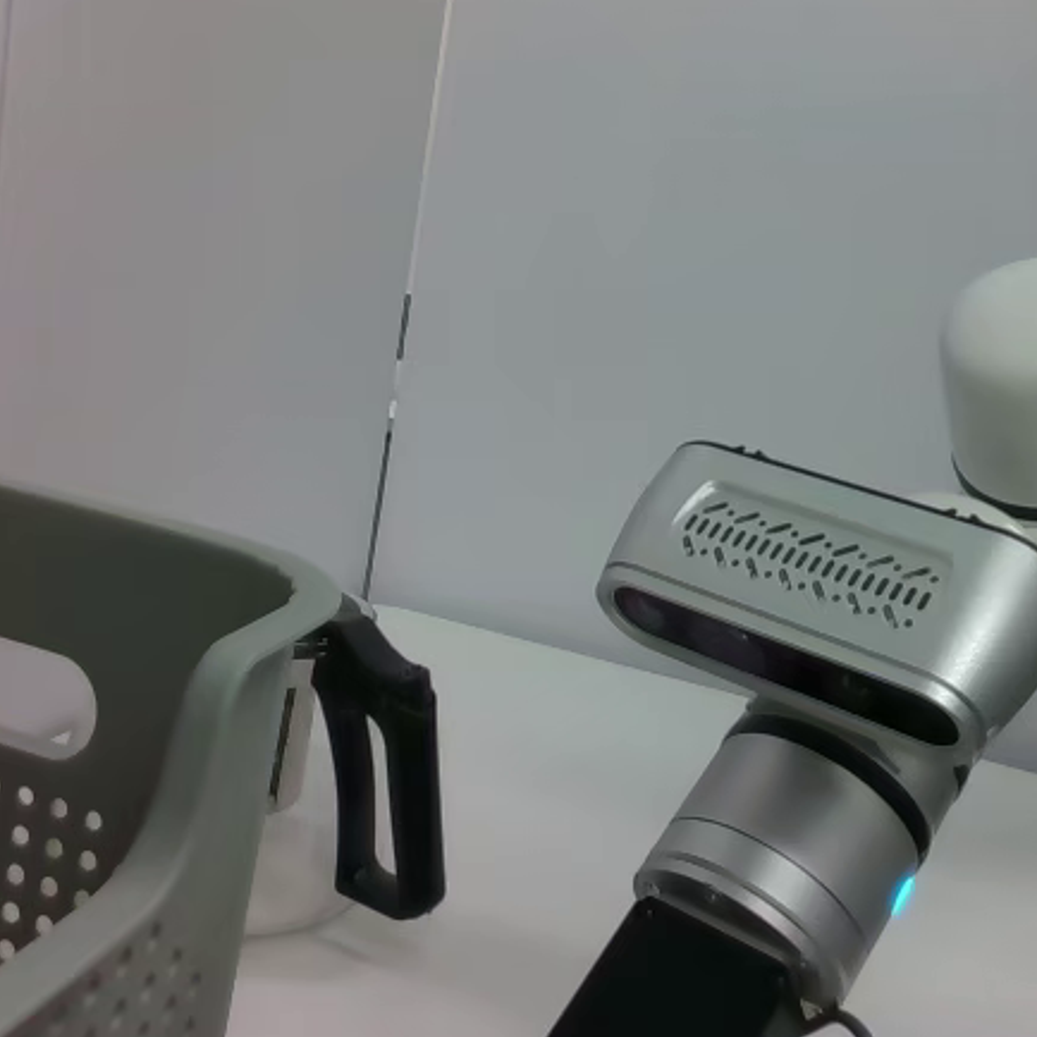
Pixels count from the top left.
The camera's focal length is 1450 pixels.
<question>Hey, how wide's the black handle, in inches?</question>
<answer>1.6 inches.</answer>
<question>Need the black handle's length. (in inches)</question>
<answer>4.4 inches.</answer>
